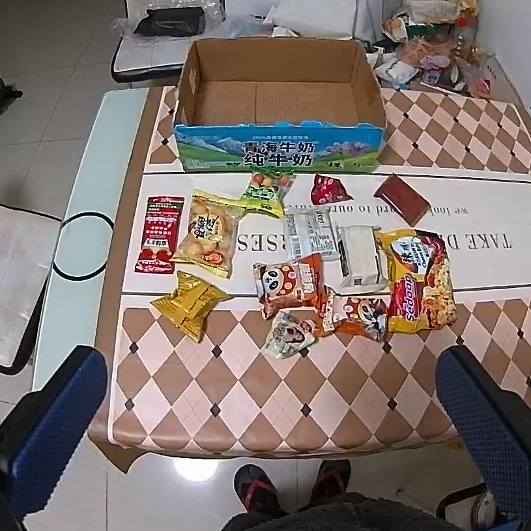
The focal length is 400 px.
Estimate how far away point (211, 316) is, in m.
0.509
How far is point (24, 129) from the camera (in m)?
1.629
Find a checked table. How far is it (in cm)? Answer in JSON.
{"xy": [496, 362], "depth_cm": 47.4}
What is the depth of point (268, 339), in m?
0.497
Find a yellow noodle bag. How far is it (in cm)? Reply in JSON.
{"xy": [419, 281], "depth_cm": 53.2}
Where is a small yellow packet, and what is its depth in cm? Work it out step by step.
Location: (191, 303)
Opposite edges: (173, 324), (205, 280)
Apparent size = sqrt((205 - 173)^2 + (324 - 280)^2) = 54 px
Physical size ≈ 7.1 cm
Depth = focal length * physical size / apparent size = 400 * 7.1 / 54 = 52.6 cm
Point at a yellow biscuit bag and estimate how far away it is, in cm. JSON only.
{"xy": [210, 233], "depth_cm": 56.5}
